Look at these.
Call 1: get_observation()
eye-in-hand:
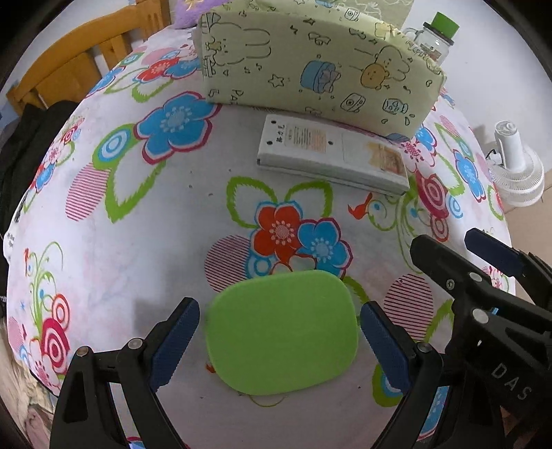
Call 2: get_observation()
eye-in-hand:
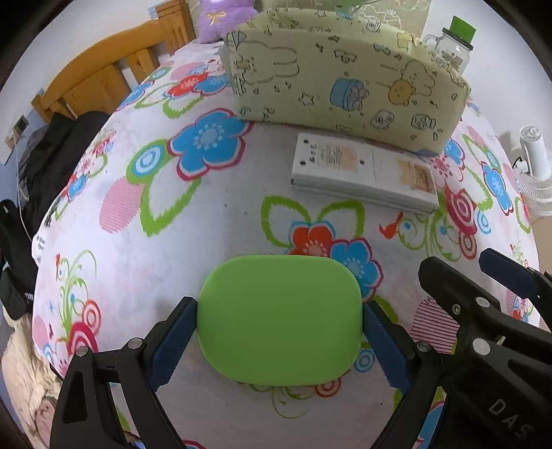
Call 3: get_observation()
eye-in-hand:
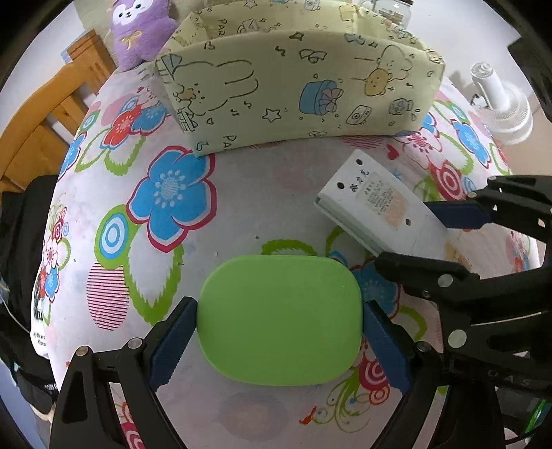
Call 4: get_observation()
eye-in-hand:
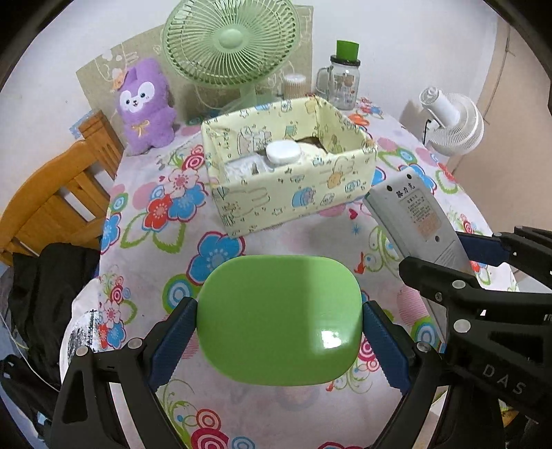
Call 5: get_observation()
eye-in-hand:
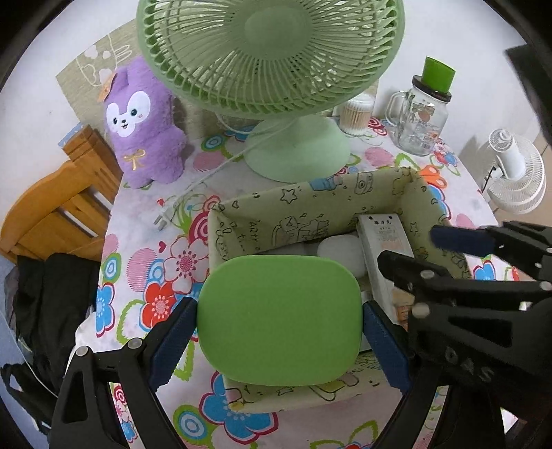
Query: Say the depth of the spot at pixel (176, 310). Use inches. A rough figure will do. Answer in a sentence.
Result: From the lens, the spot at pixel (176, 310) is about 4 in away.
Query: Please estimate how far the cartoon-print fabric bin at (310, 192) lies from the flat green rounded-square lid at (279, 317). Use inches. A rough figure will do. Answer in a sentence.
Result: The distance separating the cartoon-print fabric bin at (310, 192) and the flat green rounded-square lid at (279, 317) is roughly 4 in.
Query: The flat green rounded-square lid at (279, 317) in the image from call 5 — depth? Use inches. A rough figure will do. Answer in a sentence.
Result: The flat green rounded-square lid at (279, 317) in the image from call 5 sits 4 in from the camera.
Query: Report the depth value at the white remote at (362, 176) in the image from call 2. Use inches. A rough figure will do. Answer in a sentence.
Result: From the look of it, the white remote at (362, 176) in the image from call 2 is 5 in from the camera.
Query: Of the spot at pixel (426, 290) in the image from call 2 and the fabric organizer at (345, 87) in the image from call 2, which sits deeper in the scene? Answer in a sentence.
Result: Measured from the camera, the farther of the spot at pixel (426, 290) in the image from call 2 and the fabric organizer at (345, 87) in the image from call 2 is the fabric organizer at (345, 87) in the image from call 2.
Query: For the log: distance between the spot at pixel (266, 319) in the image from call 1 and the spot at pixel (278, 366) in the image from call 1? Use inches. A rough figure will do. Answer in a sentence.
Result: The 3D distance between the spot at pixel (266, 319) in the image from call 1 and the spot at pixel (278, 366) in the image from call 1 comes to 1 in.
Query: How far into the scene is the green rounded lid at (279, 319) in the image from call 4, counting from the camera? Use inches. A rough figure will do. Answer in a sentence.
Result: Relative to the camera, the green rounded lid at (279, 319) in the image from call 4 sits at a depth of 4 in.
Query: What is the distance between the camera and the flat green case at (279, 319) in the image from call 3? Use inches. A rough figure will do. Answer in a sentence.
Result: From the look of it, the flat green case at (279, 319) in the image from call 3 is 4 in from the camera.
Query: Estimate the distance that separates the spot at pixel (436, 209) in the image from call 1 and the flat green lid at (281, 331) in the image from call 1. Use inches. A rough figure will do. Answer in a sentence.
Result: A string stretched from the spot at pixel (436, 209) in the image from call 1 to the flat green lid at (281, 331) in the image from call 1 would measure 7 in.
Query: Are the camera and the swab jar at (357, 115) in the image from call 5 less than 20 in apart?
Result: yes
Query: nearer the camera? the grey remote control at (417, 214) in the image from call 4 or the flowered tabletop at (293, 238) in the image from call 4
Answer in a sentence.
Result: Between the grey remote control at (417, 214) in the image from call 4 and the flowered tabletop at (293, 238) in the image from call 4, the one closer to the camera is the grey remote control.
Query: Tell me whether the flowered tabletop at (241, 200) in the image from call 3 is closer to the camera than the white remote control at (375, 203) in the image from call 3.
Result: no
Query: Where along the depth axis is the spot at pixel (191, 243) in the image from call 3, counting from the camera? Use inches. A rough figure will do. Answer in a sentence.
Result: The range from the camera to the spot at pixel (191, 243) in the image from call 3 is 5 in.
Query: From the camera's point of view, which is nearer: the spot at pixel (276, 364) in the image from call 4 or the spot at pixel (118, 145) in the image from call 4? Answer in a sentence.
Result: Looking at the spot at pixel (276, 364) in the image from call 4 and the spot at pixel (118, 145) in the image from call 4, what sits nearer the lens is the spot at pixel (276, 364) in the image from call 4.
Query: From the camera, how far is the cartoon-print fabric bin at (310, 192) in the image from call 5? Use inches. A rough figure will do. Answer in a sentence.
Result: The cartoon-print fabric bin at (310, 192) in the image from call 5 is at a depth of 6 in.
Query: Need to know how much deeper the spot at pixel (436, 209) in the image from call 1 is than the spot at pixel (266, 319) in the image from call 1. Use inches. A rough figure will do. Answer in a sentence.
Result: The depth gap between the spot at pixel (266, 319) in the image from call 1 and the farther spot at pixel (436, 209) in the image from call 1 is 2 in.
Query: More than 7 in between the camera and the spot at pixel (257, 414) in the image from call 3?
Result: no
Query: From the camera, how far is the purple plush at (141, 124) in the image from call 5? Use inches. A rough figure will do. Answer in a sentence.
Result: Along the camera's viewing axis, the purple plush at (141, 124) in the image from call 5 is 9 in out.
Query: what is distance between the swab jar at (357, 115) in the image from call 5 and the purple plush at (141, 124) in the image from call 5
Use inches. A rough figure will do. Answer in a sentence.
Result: The purple plush at (141, 124) in the image from call 5 lies at a distance from the swab jar at (357, 115) in the image from call 5 of about 14 in.
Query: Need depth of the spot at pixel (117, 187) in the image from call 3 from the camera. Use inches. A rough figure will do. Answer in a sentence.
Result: Relative to the camera, the spot at pixel (117, 187) in the image from call 3 sits at a depth of 6 in.
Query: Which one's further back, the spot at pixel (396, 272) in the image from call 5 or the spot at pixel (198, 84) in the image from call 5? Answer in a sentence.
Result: Between the spot at pixel (198, 84) in the image from call 5 and the spot at pixel (396, 272) in the image from call 5, the one that lies farther from the camera is the spot at pixel (198, 84) in the image from call 5.
